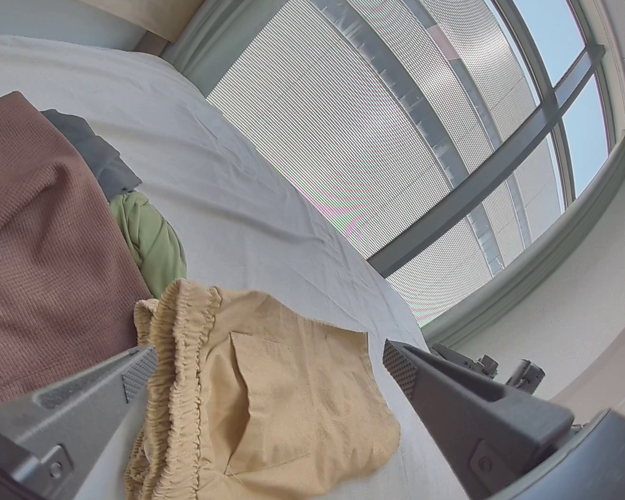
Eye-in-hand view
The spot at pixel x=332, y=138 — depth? 112.1 cm
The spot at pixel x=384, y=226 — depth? 146.0 cm
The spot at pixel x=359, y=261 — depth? 117.0 cm
